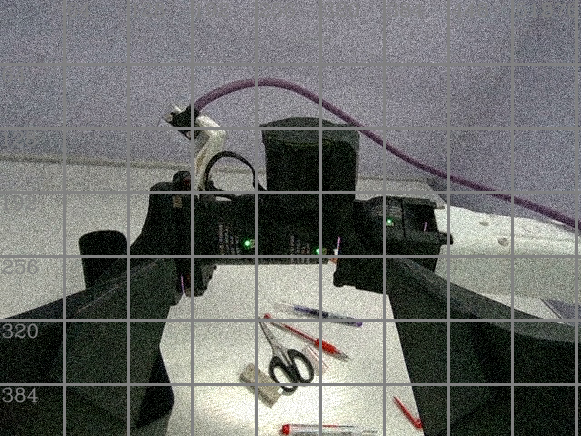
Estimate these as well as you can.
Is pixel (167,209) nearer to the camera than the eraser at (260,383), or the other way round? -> pixel (167,209)
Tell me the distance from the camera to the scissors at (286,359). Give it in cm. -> 48.1
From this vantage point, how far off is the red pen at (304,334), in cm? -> 51.7
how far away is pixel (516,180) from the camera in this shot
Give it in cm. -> 87.4
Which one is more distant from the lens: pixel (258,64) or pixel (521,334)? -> pixel (258,64)
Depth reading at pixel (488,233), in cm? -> 26.7
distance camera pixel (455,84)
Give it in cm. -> 89.4
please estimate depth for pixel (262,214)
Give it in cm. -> 28.0
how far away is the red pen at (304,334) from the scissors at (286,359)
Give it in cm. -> 4.9
